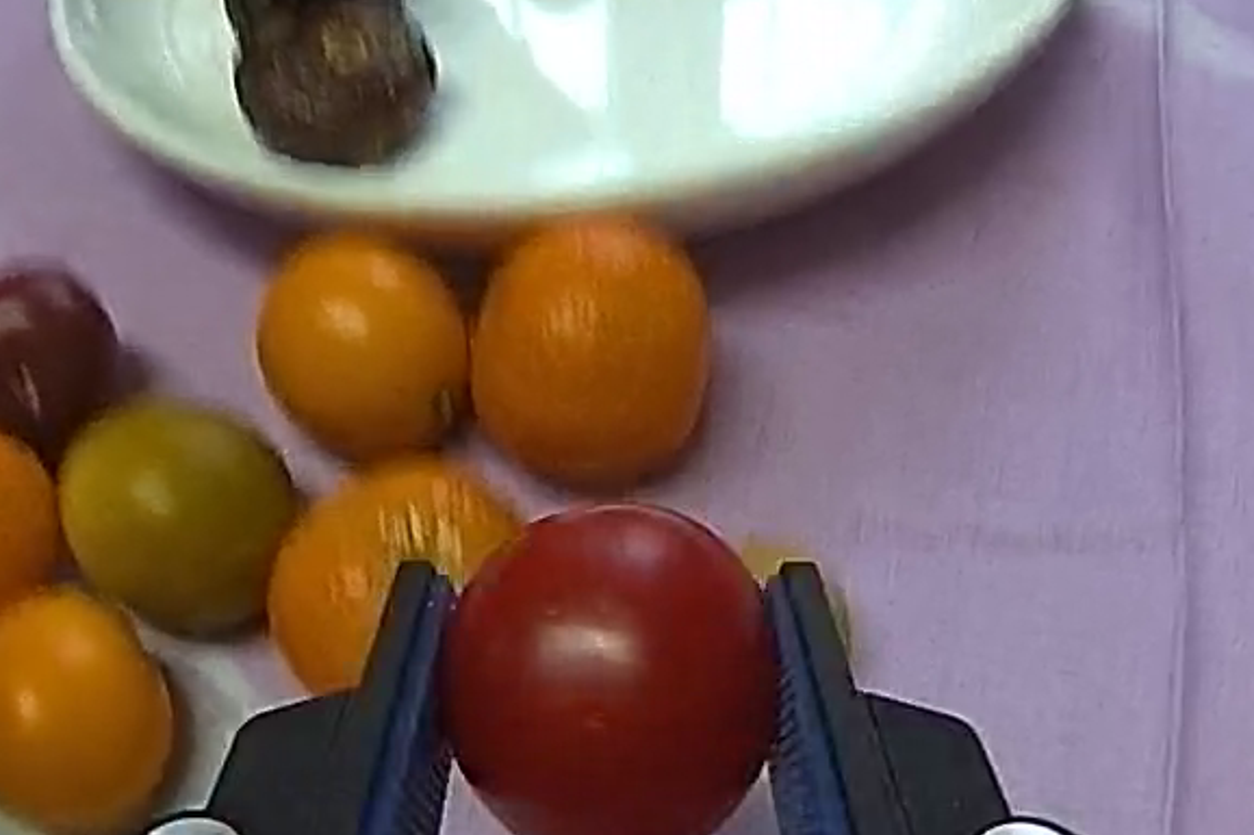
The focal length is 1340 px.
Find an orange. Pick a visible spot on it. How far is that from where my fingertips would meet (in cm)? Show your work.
Where the fingertips would meet: pixel (622, 633), depth ~ 12.9 cm
Orange: pixel (597, 319), depth ~ 21.4 cm
Ahead = object depth - fingertip depth = 21.4 - 12.9 = 8.5 cm
Right of the fingertips ~ -0.3 cm
Down from the fingertips ~ -2.8 cm
Total distance = sqrt(ahead**2 + right**2 + down**2) = sqrt(8.5**2 + (-0.3)**2 + (-2.8)**2) = 9.0 cm
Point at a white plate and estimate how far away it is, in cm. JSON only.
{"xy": [753, 46], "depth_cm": 30.7}
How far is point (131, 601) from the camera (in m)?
0.202
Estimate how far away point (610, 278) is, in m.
0.217
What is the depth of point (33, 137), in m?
0.314
